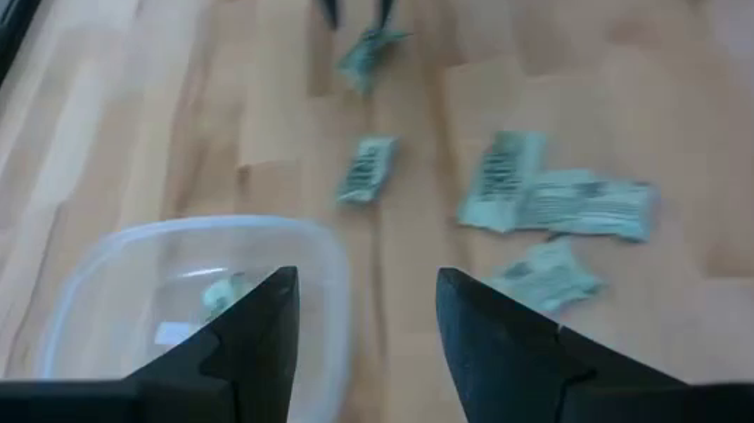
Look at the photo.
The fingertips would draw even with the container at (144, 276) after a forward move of 14.1 centimetres.
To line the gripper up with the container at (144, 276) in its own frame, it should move 11.9 centimetres left and 7.4 centimetres down.
